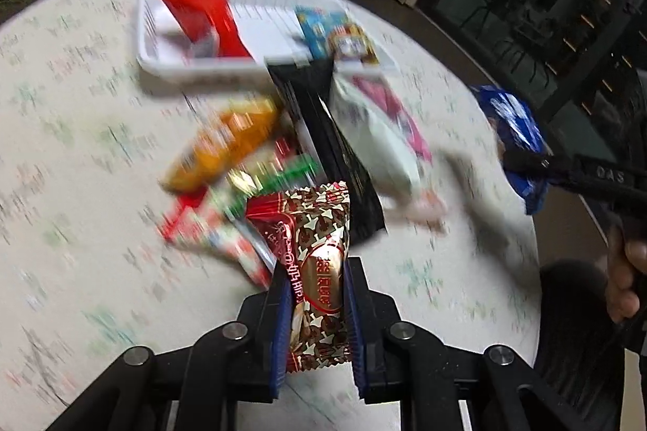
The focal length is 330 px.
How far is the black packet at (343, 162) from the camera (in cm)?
24.3
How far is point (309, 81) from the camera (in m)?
0.223
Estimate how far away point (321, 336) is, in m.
0.112
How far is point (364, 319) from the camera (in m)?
0.087
